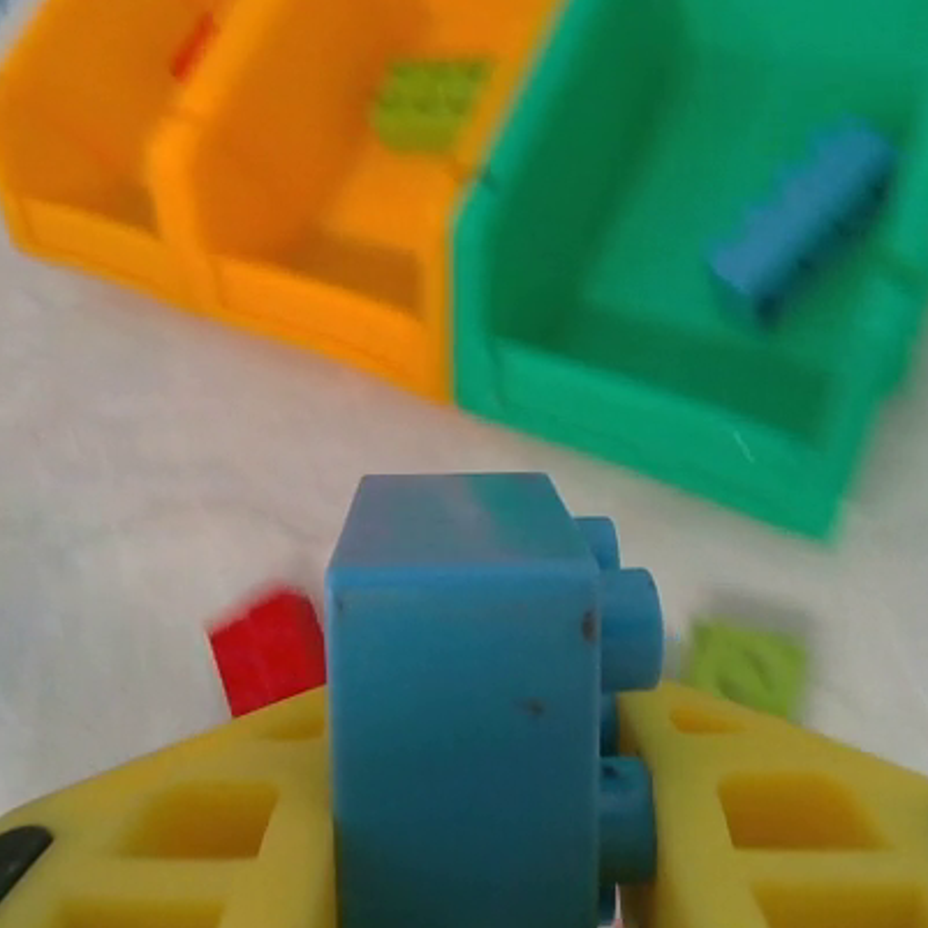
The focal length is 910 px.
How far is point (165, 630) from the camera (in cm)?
33.8
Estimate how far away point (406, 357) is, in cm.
29.7
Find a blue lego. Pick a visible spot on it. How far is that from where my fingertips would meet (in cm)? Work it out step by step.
Where the fingertips would meet: at (494, 728), depth ≈ 9.3 cm
Blue lego: at (487, 619), depth ≈ 6.4 cm
Ahead = object depth - fingertip depth = 6.4 - 9.3 = -2.9 cm
Right of the fingertips ≈ -0.1 cm
Down from the fingertips ≈ -1.9 cm
Straight-line distance = √(ahead² + right² + down²) = √((-2.9)² + (-0.1)² + (-1.9)²) = 3.5 cm
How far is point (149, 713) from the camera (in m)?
0.327
